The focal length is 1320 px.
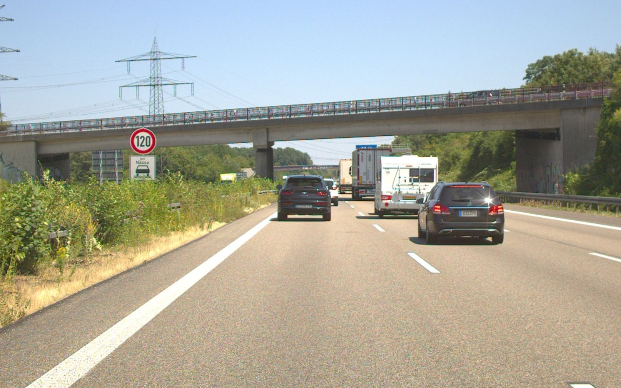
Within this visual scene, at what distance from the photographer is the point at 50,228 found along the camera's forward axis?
20767 millimetres

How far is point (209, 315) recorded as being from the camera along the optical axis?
48.1ft

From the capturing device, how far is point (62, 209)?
910 inches

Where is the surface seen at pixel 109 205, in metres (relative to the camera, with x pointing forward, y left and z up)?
(27.47, 4.18, -0.25)

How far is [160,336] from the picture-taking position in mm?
12671

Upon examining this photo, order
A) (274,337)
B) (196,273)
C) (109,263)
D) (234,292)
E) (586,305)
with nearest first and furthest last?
(274,337)
(586,305)
(234,292)
(196,273)
(109,263)

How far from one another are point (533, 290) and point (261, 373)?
28.0ft

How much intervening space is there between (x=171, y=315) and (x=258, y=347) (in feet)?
10.2

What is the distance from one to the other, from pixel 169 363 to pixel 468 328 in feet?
12.8

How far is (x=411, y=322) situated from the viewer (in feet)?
45.9

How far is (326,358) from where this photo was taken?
37.0 feet

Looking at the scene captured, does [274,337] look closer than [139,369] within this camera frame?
No

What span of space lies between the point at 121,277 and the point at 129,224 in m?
8.21

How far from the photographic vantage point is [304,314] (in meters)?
14.9

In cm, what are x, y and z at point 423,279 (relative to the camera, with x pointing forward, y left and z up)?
(2005, -172, -129)

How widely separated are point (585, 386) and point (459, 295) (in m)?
7.71

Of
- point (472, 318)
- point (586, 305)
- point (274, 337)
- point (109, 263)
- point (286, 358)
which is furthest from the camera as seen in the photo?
point (109, 263)

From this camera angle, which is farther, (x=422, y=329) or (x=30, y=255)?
(x=30, y=255)

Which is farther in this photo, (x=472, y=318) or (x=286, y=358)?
(x=472, y=318)

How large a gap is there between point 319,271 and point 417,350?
988 cm

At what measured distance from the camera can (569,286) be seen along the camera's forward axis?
61.9 feet

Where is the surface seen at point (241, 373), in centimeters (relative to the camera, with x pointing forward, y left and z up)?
(1037, 54, -140)

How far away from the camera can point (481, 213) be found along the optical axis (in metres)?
29.5
